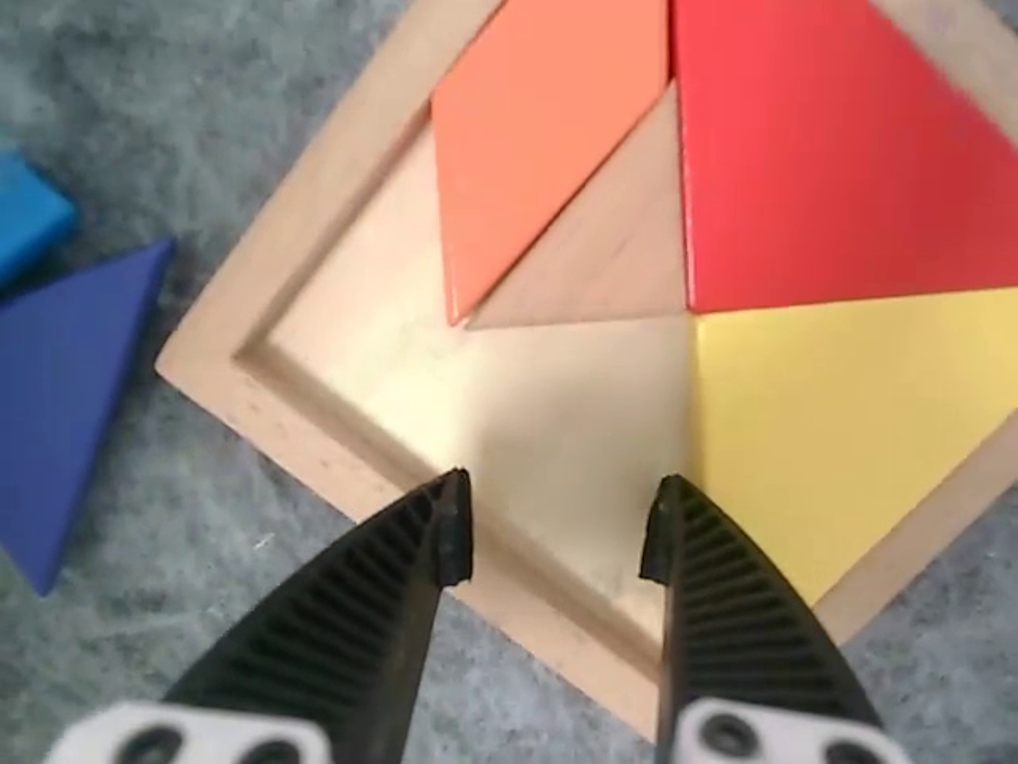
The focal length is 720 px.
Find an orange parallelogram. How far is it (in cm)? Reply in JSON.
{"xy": [551, 129], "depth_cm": 11.5}
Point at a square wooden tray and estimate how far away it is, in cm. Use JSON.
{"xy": [225, 358], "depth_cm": 12.1}
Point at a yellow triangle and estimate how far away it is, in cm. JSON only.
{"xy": [843, 414], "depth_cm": 12.2}
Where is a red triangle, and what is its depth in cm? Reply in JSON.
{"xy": [827, 145], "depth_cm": 11.5}
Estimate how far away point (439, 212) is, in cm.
11.8
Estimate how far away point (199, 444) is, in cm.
13.1
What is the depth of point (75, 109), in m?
0.119
